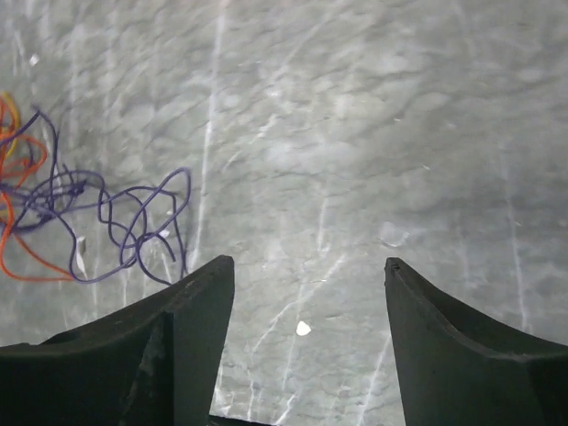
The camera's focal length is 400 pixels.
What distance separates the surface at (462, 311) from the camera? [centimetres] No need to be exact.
9 centimetres
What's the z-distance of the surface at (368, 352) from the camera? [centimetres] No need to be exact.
22 centimetres
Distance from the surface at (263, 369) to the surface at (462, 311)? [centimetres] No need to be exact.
19 centimetres
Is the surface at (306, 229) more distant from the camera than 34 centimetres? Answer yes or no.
No
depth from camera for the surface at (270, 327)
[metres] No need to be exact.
0.24 metres
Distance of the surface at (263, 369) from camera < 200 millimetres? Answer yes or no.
No
